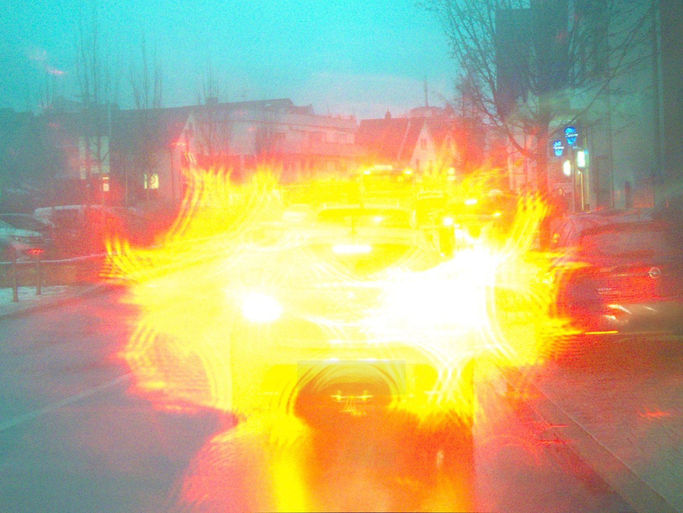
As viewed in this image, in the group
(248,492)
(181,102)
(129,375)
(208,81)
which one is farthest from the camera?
(208,81)

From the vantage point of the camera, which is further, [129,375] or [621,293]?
[129,375]

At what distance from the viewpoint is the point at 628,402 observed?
38.8 ft

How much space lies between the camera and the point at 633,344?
13152mm

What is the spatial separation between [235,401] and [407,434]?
45.1 inches

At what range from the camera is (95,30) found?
1401 inches

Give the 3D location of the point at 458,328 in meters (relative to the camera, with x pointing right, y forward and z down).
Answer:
(0.78, 9.73, 0.48)

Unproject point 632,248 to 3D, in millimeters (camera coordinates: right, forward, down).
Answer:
(2449, 12247, -66)

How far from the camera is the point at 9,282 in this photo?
2814 cm

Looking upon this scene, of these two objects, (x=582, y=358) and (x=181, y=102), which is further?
(x=181, y=102)

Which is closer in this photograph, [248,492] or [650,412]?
[248,492]

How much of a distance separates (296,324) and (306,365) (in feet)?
0.92

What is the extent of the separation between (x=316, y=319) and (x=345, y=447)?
2.81 ft

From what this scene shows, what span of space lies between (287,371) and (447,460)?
120 centimetres

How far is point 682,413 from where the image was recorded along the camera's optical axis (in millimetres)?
10853

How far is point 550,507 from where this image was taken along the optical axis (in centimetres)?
774

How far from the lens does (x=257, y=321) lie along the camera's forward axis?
9.89 m

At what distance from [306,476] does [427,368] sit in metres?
1.05

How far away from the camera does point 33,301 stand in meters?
25.1

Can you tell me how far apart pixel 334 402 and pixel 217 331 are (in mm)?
919

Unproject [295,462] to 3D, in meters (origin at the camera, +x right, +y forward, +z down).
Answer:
(-0.31, 9.66, 1.35)

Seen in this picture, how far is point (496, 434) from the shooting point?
384 inches

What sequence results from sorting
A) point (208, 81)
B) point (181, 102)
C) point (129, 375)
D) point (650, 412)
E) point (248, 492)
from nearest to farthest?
point (248, 492), point (650, 412), point (129, 375), point (181, 102), point (208, 81)
